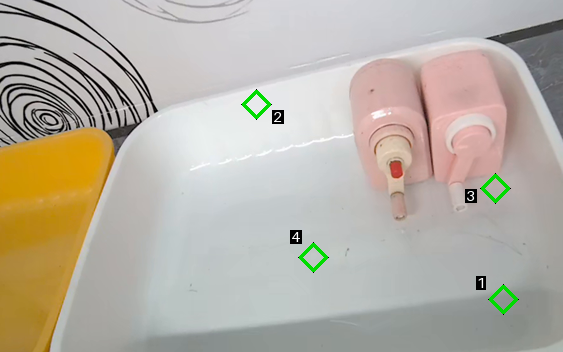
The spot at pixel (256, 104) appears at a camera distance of 16.0 inches.
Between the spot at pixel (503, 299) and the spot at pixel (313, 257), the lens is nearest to the spot at pixel (503, 299).
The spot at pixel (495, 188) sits 12.8 inches from the camera.
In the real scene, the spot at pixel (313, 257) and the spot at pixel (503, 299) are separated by 5.9 inches, point to point.
